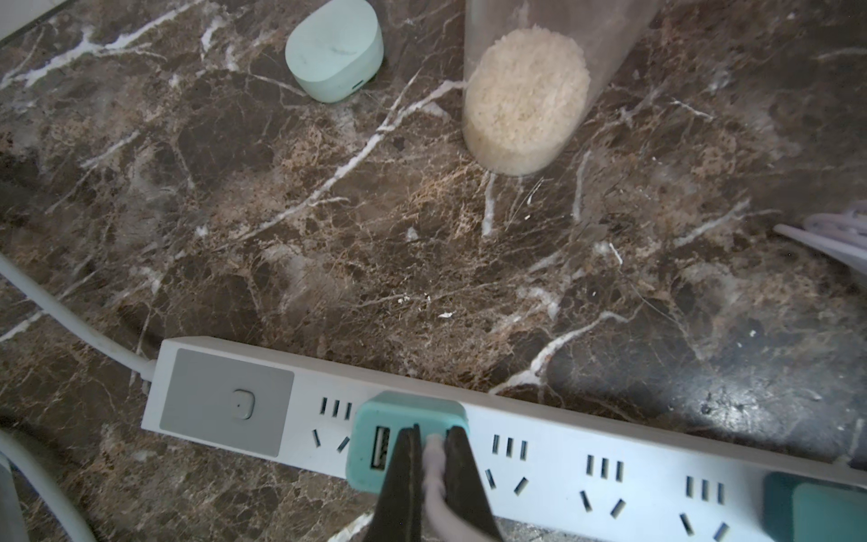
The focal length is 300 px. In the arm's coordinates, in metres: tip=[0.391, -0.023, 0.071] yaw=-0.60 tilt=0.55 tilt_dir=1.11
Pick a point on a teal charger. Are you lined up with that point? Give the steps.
Teal charger: at (407, 410)
Spot straight below the gripper: (430, 442)
Error right in the picture: about -0.009 m
Error up in the picture: about 0.005 m
Picture right, in the arm's axes = (cos(yaw), sin(yaw)) = (cos(-0.60), sin(-0.60)) = (0.825, -0.565)
Picture up, in the arm's axes = (-sin(yaw), cos(yaw)) = (0.565, 0.825)
Move = error right * picture right + error up * picture up = -0.009 * (0.825, -0.565) + 0.005 * (0.565, 0.825) = (-0.005, 0.009) m
New position = tip + move = (0.391, -0.023) + (-0.005, 0.009) = (0.386, -0.014) m
Length of the move = sqrt((-0.005)^2 + 0.009^2) = 0.010 m
Lined up (within 0.02 m)? 0.010 < 0.02, so yes
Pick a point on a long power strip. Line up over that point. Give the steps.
Long power strip: at (554, 436)
Spot straight below the gripper: (430, 442)
Error right in the picture: about 0.053 m
Error up in the picture: about -0.017 m
Picture right, in the arm's axes = (cos(yaw), sin(yaw)) = (cos(-0.60), sin(-0.60)) = (0.825, -0.565)
Picture up, in the arm's axes = (-sin(yaw), cos(yaw)) = (0.565, 0.825)
Move = error right * picture right + error up * picture up = 0.053 * (0.825, -0.565) + (-0.017) * (0.565, 0.825) = (0.034, -0.044) m
New position = tip + move = (0.391, -0.023) + (0.034, -0.044) = (0.425, -0.067) m
Length of the move = sqrt(0.034^2 + (-0.044)^2) = 0.056 m
Lined up to begin with (within 0.02 m)? 0.056 >= 0.02, so no
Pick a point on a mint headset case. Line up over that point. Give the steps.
Mint headset case: at (333, 51)
Spot straight below the gripper: (430, 442)
Error right in the picture: about -0.060 m
Error up in the picture: about 0.175 m
Picture right, in the arm's axes = (cos(yaw), sin(yaw)) = (cos(-0.60), sin(-0.60)) = (0.825, -0.565)
Picture up, in the arm's axes = (-sin(yaw), cos(yaw)) = (0.565, 0.825)
Move = error right * picture right + error up * picture up = -0.060 * (0.825, -0.565) + 0.175 * (0.565, 0.825) = (0.049, 0.178) m
New position = tip + move = (0.391, -0.023) + (0.049, 0.178) = (0.440, 0.155) m
Length of the move = sqrt(0.049^2 + 0.178^2) = 0.185 m
Lined up to begin with (within 0.02 m)? 0.185 >= 0.02, so no
